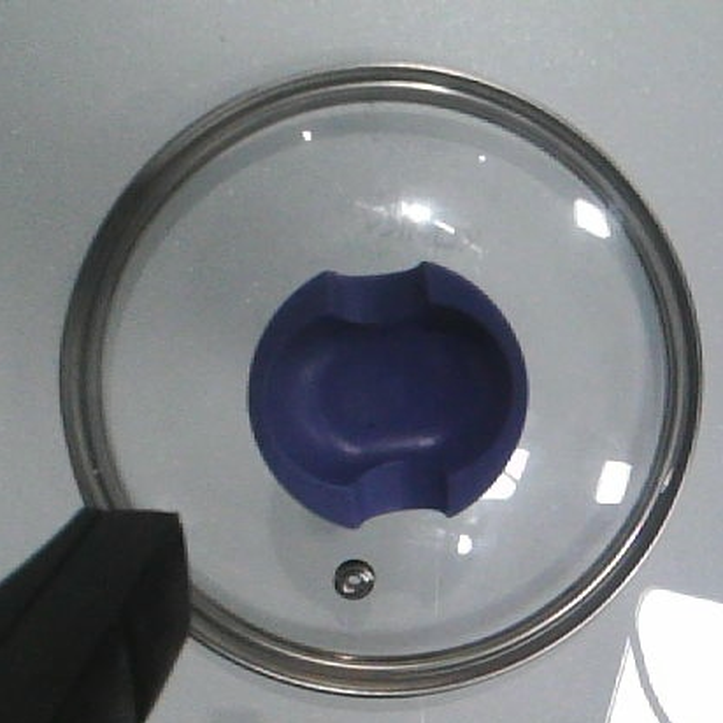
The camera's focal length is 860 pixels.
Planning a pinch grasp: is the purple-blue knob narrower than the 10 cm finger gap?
Yes

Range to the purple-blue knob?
The depth is 19.2 cm.

